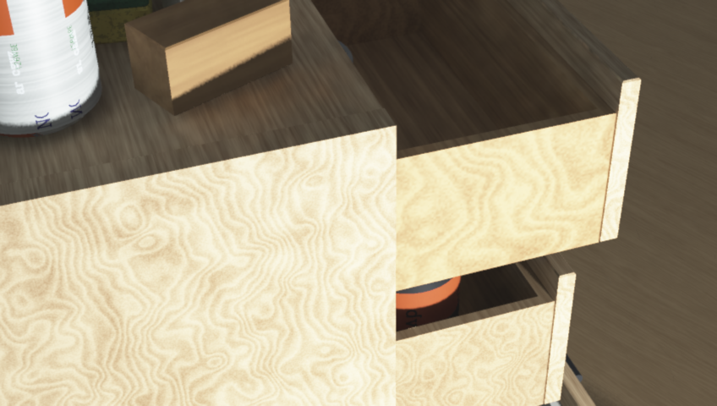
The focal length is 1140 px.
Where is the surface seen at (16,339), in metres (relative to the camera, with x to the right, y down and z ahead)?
(-0.176, 0.070, 0.587)

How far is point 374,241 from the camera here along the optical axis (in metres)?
0.628

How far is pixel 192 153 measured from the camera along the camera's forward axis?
57.1 cm

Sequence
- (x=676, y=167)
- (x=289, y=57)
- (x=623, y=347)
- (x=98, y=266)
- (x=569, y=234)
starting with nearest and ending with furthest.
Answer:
1. (x=98, y=266)
2. (x=289, y=57)
3. (x=569, y=234)
4. (x=623, y=347)
5. (x=676, y=167)

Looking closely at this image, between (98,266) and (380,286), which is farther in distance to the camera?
(380,286)

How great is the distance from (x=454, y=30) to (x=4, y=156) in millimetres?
407

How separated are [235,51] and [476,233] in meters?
0.188

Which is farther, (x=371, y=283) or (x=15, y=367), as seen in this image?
(x=371, y=283)

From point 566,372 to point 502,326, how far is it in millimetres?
137

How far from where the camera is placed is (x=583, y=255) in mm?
2638

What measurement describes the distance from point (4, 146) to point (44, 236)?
0.187ft

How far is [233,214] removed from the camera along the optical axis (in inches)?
23.08

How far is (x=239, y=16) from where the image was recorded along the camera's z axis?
600 millimetres

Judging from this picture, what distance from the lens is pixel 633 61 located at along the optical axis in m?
3.334

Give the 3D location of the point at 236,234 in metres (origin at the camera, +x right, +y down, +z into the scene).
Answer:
(-0.064, 0.016, 0.594)

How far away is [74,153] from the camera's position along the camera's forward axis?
0.573 meters

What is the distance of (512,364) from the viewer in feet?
2.536
